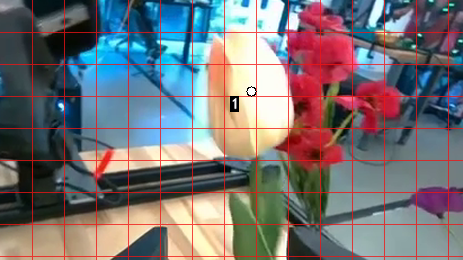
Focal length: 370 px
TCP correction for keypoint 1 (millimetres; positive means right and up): 6, 41
